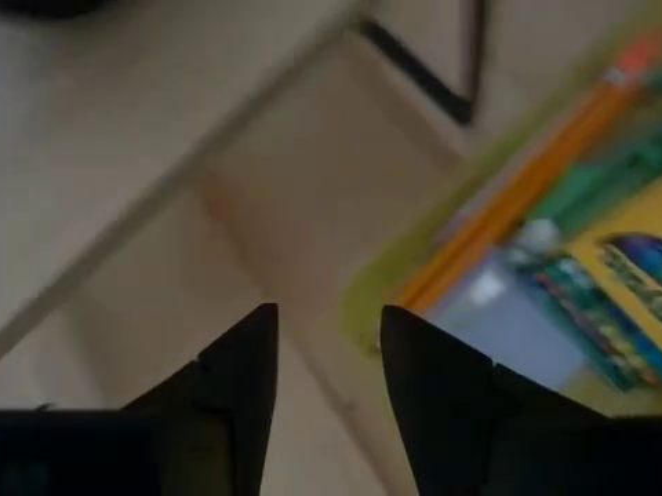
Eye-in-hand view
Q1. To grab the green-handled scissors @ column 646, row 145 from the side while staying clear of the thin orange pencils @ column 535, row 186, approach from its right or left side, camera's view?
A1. Right

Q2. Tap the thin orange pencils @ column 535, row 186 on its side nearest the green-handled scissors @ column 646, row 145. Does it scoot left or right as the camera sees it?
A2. Left

